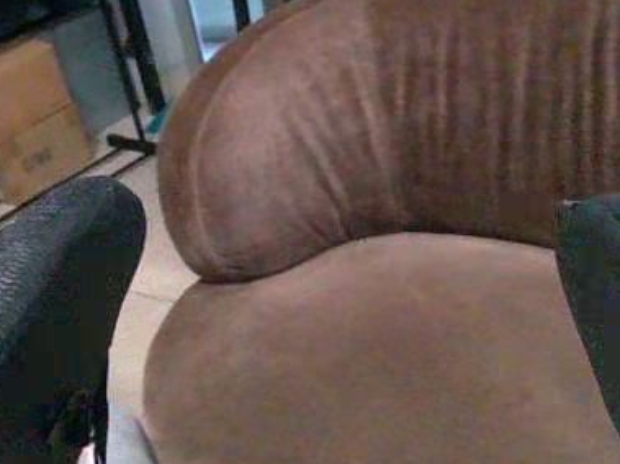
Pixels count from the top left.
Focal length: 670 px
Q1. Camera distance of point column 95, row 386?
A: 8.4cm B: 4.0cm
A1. A

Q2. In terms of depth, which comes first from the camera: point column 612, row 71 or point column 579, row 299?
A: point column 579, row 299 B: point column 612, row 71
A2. A

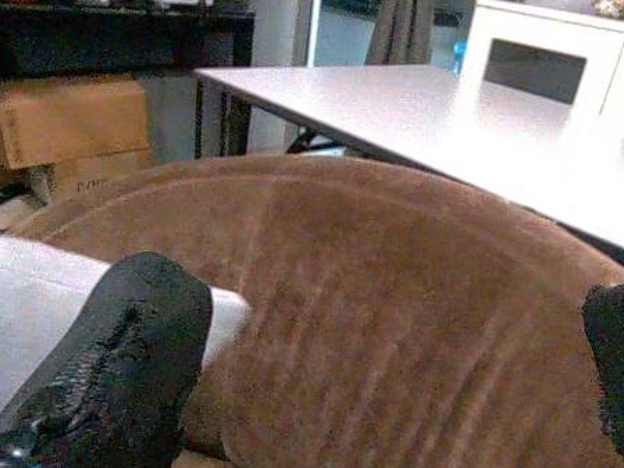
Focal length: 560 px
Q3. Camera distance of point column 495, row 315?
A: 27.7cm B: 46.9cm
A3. B

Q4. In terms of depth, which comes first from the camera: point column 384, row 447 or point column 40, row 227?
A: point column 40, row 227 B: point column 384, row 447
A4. B

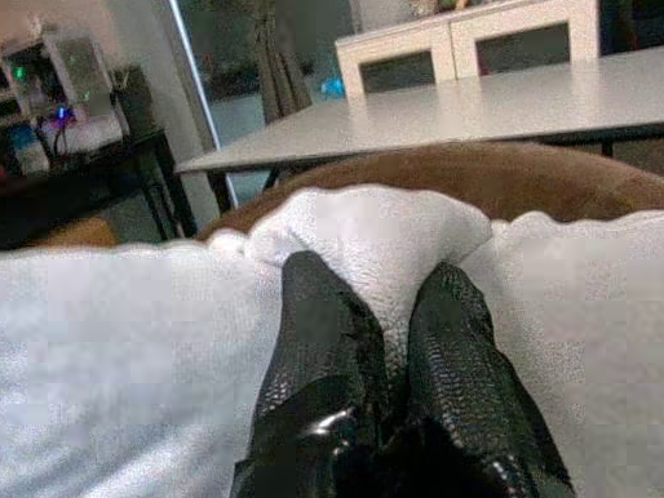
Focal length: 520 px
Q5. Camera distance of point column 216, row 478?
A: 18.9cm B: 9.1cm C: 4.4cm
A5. B

